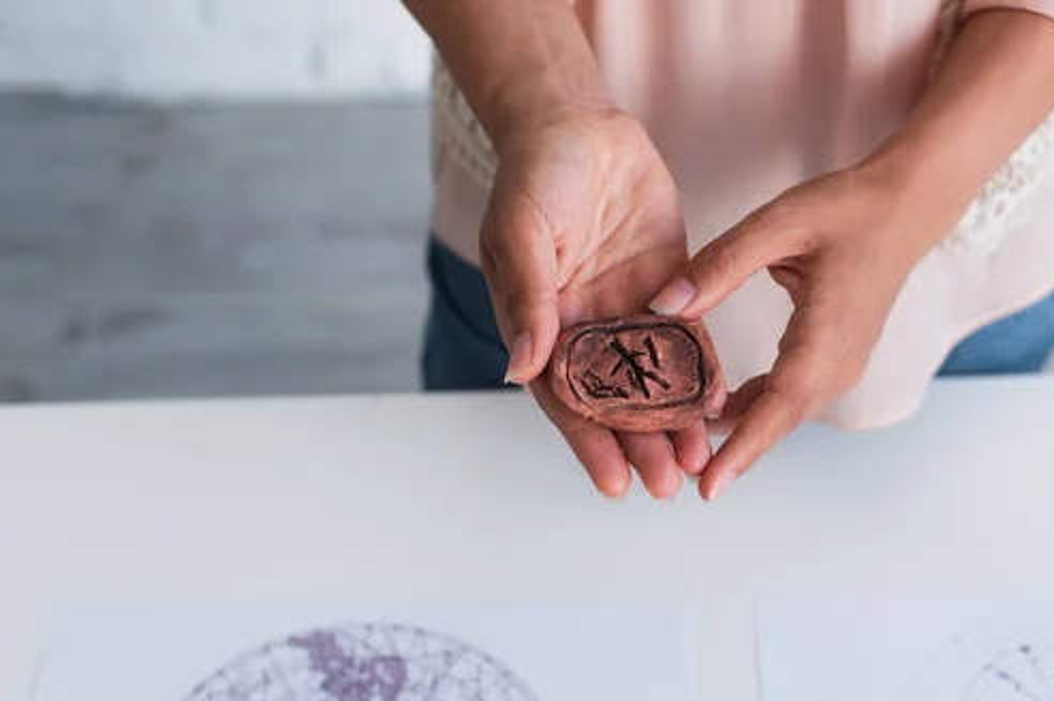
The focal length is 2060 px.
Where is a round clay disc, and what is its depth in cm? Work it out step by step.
Pixel: (636, 372)
Opposite edges: (548, 368), (721, 377)
Size in the image = √((721 − 548)² + (377 − 368)²) = 173 px
Physical size ≈ 7.7 cm
Distance = focal length × physical size ÷ size in the image = 2060 × 7.7 ÷ 173 = 91.7 cm
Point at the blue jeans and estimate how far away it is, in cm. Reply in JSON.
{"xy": [484, 349], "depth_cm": 110.6}
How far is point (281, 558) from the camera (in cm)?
95.8
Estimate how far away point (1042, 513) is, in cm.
96.8
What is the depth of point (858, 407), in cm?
99.2
